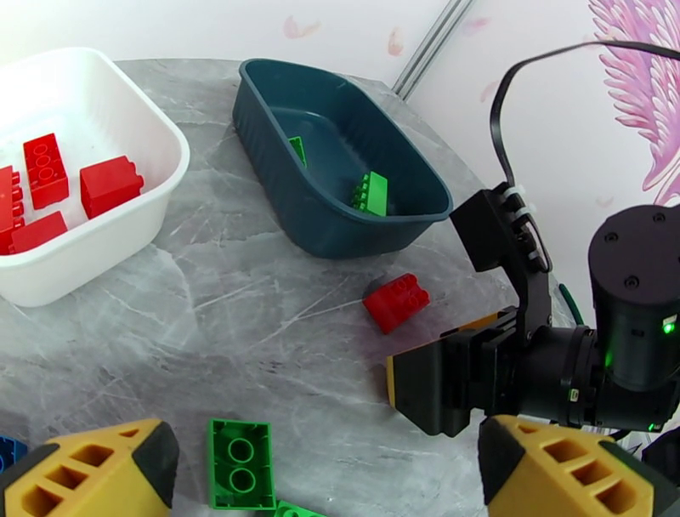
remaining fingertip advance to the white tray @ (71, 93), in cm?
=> Roughly 24 cm
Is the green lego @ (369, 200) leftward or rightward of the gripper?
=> Right
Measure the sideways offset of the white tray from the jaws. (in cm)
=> 26 cm left
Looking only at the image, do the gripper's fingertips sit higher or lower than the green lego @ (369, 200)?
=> Lower
